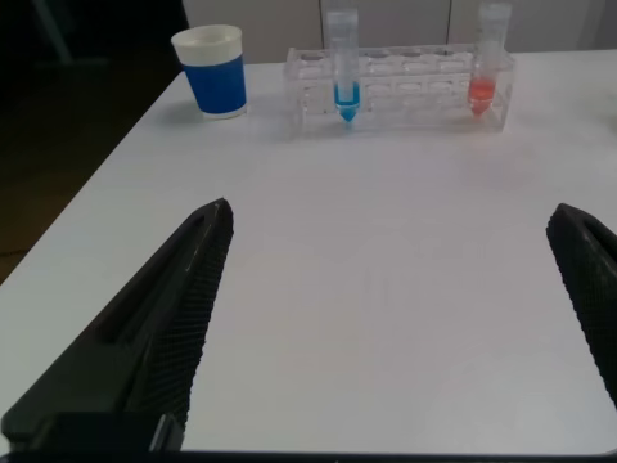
The longest visible dimension of the blue-banded paper cup is 10.7 centimeters.
The blue-banded paper cup measures 6.3 centimeters across.
